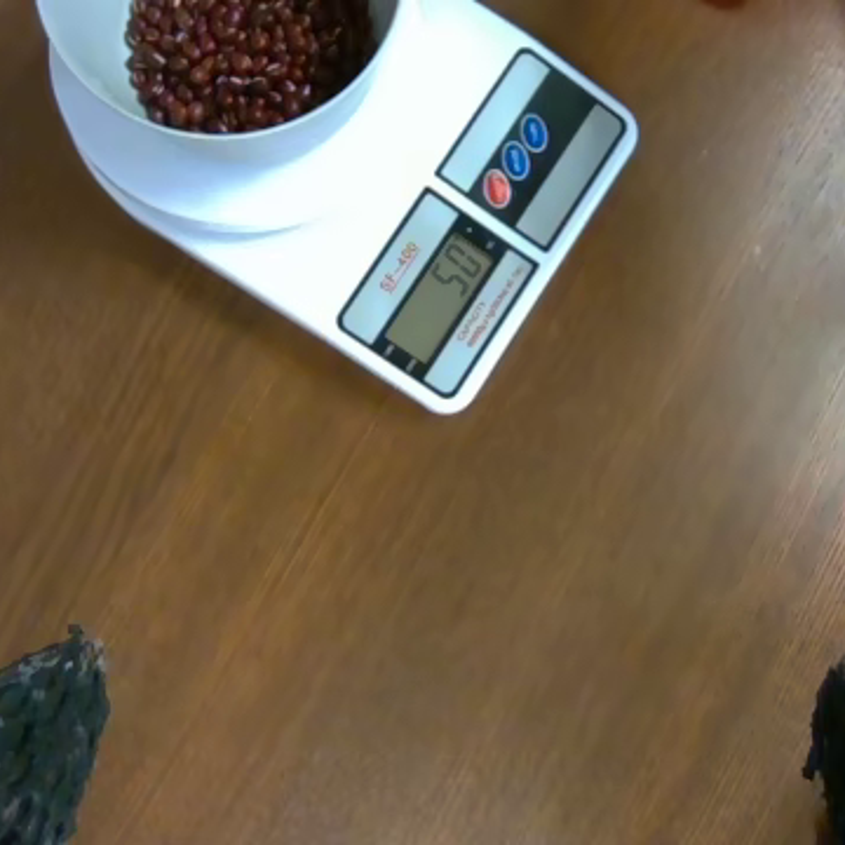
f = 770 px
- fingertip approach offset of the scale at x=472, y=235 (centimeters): 24.2
